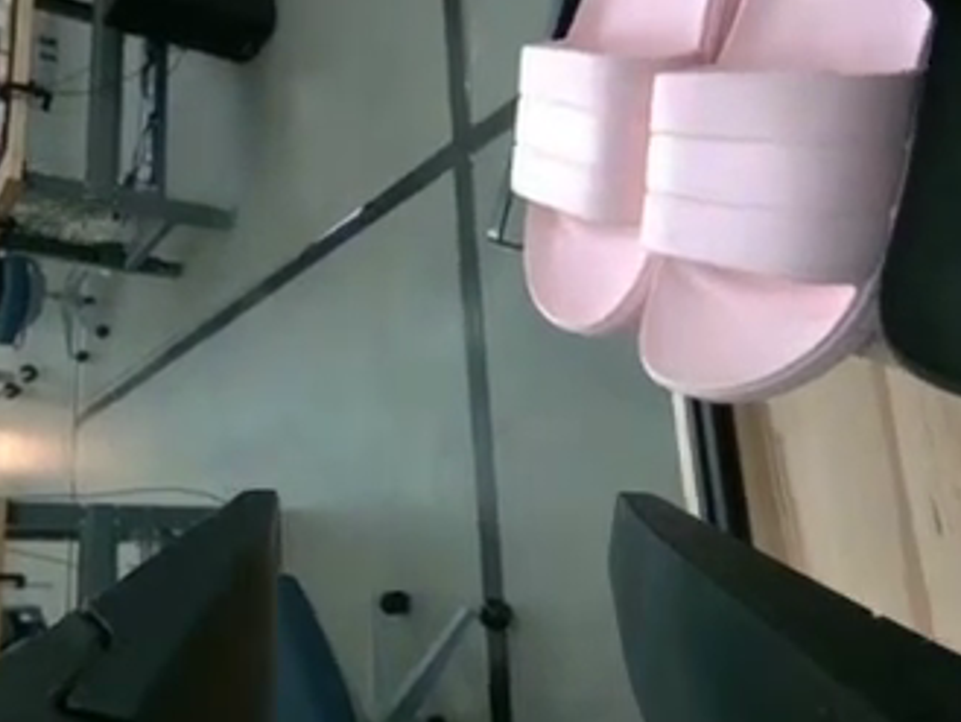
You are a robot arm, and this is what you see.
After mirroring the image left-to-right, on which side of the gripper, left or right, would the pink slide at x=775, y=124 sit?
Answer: Left
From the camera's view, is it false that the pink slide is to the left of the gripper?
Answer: Yes
